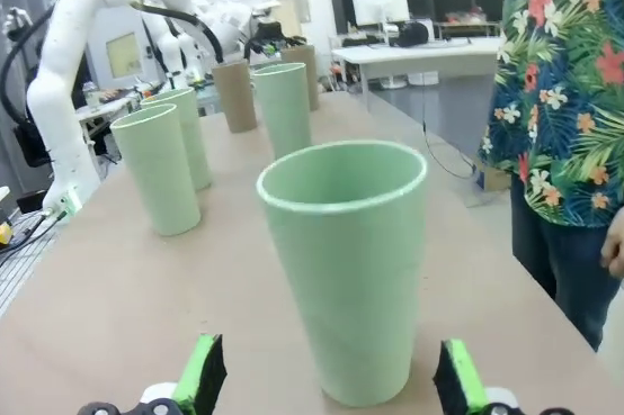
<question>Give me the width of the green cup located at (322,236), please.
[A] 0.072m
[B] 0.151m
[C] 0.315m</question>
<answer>A</answer>
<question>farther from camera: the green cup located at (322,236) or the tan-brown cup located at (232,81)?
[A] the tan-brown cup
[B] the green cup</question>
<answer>A</answer>
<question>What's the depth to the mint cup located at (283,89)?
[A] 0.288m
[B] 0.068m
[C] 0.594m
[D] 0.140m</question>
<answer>C</answer>
